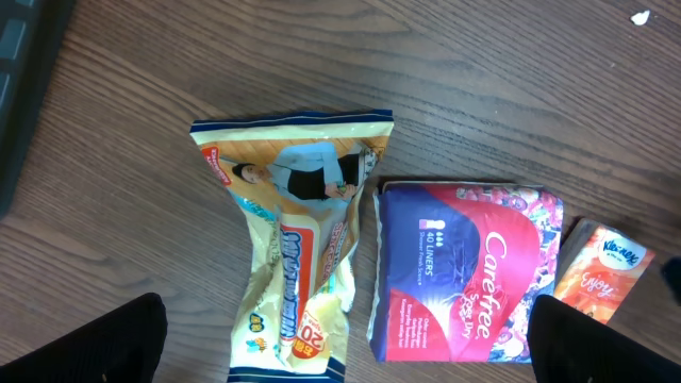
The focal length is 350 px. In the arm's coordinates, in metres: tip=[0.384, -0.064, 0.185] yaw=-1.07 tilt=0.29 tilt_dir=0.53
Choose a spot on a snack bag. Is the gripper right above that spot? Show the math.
Snack bag: pixel (298, 245)
Where the gripper would land: (341, 216)
Gap right in the image ≈ -0.027 m
Gap up in the image ≈ -0.017 m
Image right, in the arm's axes = (cos(yaw), sin(yaw)) = (cos(-1.07), sin(-1.07)) = (0.480, -0.877)
Image up, in the arm's axes = (-sin(yaw), cos(yaw)) = (0.877, 0.480)
Move = gap right * image right + gap up * image up = -0.027 * (0.480, -0.877) + (-0.017) * (0.877, 0.480) = (-0.028, 0.016) m
Target = tip + move = (0.384, -0.064) + (-0.028, 0.016) = (0.356, -0.048) m
Length of the move = sqrt((-0.028)^2 + 0.016^2) = 0.032 m
Lined up (within 0.02 m)? 0.032 >= 0.02, so no
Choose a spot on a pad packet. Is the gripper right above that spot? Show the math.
Pad packet: pixel (467, 270)
Where the gripper would land: (341, 216)
Gap right in the image ≈ 0.084 m
Gap up in the image ≈ -0.039 m
Image right, in the arm's axes = (cos(yaw), sin(yaw)) = (cos(-1.07), sin(-1.07)) = (0.480, -0.877)
Image up, in the arm's axes = (-sin(yaw), cos(yaw)) = (0.877, 0.480)
Move = gap right * image right + gap up * image up = 0.084 * (0.480, -0.877) + (-0.039) * (0.877, 0.480) = (0.006, -0.092) m
Target = tip + move = (0.384, -0.064) + (0.006, -0.092) = (0.390, -0.156) m
Length of the move = sqrt(0.006^2 + (-0.092)^2) = 0.092 m
Lined up (within 0.02 m)? 0.092 >= 0.02, so no
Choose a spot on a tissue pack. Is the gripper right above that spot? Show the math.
Tissue pack: pixel (604, 270)
Where the gripper would land: (341, 216)
Gap right in the image ≈ 0.200 m
Gap up in the image ≈ -0.050 m
Image right, in the arm's axes = (cos(yaw), sin(yaw)) = (cos(-1.07), sin(-1.07)) = (0.480, -0.877)
Image up, in the arm's axes = (-sin(yaw), cos(yaw)) = (0.877, 0.480)
Move = gap right * image right + gap up * image up = 0.200 * (0.480, -0.877) + (-0.050) * (0.877, 0.480) = (0.052, -0.199) m
Target = tip + move = (0.384, -0.064) + (0.052, -0.199) = (0.436, -0.263) m
Length of the move = sqrt(0.052^2 + (-0.199)^2) = 0.206 m
Lined up (within 0.02 m)? 0.206 >= 0.02, so no
